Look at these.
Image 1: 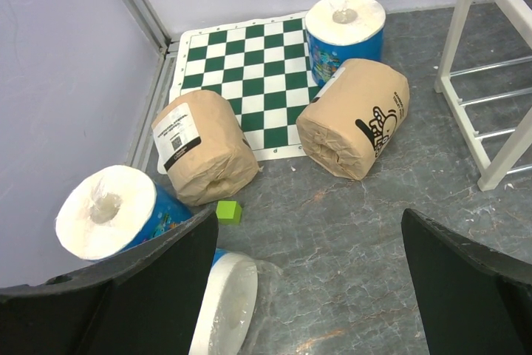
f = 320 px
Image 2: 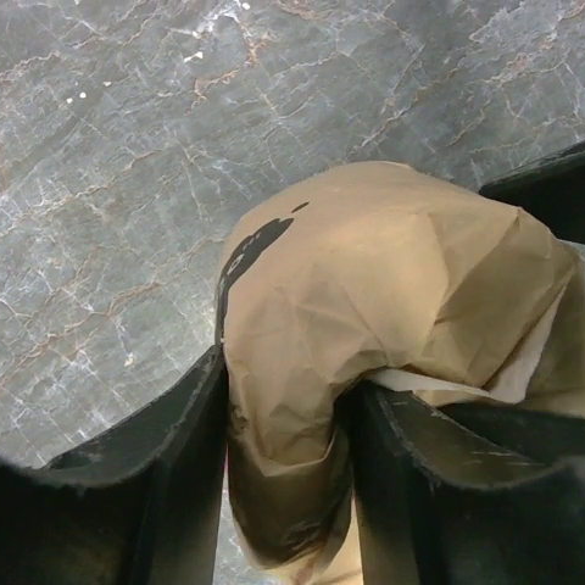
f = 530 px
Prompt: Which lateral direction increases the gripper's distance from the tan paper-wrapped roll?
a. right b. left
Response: b. left

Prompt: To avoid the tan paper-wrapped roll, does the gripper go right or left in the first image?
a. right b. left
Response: b. left

